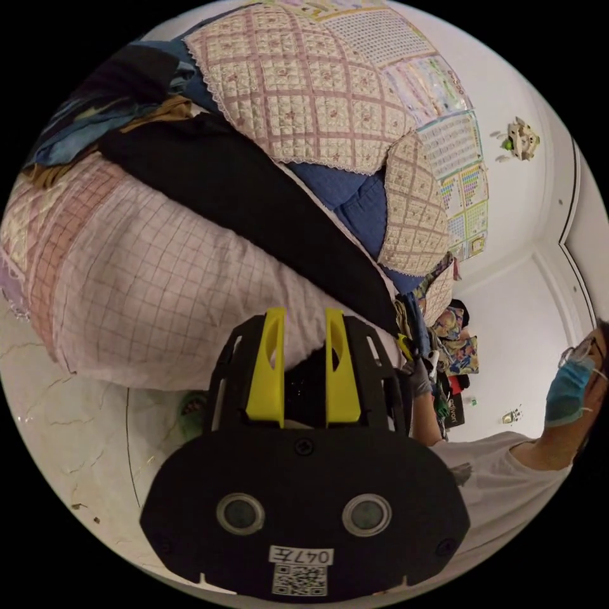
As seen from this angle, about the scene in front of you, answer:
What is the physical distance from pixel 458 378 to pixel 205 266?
13.818 feet

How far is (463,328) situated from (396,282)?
2.52 m

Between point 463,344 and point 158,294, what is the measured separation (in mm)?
4012

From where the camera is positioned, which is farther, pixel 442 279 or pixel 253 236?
pixel 442 279

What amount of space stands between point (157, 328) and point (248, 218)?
1.052 ft

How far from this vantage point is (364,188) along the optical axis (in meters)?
1.00

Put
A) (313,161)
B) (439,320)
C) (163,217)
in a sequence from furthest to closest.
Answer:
1. (439,320)
2. (313,161)
3. (163,217)

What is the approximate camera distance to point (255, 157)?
513mm

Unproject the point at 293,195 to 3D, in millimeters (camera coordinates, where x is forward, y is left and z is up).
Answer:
(607, 49, 440)

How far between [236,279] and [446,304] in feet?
11.47

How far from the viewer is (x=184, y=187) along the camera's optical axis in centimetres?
27.6

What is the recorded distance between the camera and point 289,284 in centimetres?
43.3

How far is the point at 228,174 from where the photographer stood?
385 mm

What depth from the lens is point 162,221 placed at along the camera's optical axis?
0.23 m

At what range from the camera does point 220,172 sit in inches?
14.36

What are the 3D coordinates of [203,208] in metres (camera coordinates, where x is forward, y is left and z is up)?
(0.306, 0.216, 0.213)

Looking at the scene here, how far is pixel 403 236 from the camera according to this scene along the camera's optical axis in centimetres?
125.5

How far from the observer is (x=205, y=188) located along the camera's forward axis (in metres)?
0.32

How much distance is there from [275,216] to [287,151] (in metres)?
0.52

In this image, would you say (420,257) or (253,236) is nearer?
(253,236)

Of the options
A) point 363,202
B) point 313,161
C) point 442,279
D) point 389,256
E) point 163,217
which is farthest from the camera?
point 442,279

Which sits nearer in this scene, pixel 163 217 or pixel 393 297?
pixel 163 217

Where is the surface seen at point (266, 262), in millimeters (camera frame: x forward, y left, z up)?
(389, 89, 106)
